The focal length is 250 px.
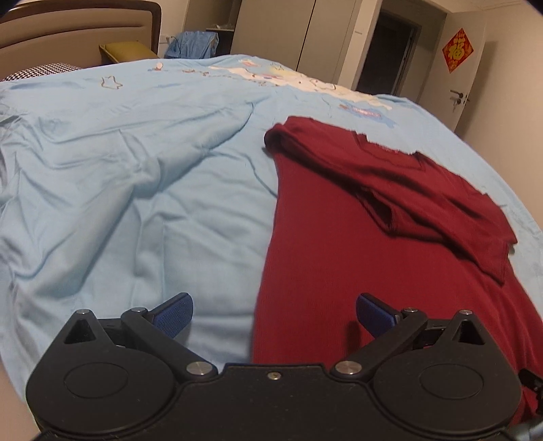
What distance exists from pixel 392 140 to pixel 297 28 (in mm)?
2609

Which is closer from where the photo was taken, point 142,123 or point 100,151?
point 100,151

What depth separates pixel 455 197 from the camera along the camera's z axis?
0.353 metres

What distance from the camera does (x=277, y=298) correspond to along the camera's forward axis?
0.517 ft

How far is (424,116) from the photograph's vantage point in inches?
42.81

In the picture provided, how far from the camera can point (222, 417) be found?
4.4cm

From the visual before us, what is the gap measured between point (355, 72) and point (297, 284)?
306.3 centimetres

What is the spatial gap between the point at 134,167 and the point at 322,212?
7.07 inches

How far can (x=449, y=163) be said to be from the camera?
1.910 feet

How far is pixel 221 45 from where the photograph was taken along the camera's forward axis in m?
2.462

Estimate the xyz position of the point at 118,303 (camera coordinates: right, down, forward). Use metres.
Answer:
(-0.099, 0.042, 0.132)

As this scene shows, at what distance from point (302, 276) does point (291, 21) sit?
3117mm

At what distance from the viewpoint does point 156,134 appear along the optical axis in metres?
0.283

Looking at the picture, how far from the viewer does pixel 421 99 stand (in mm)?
2363

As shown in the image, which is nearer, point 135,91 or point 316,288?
point 316,288

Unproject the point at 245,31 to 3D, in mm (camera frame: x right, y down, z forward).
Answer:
(-365, -2396, 2245)

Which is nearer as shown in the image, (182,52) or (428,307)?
(428,307)
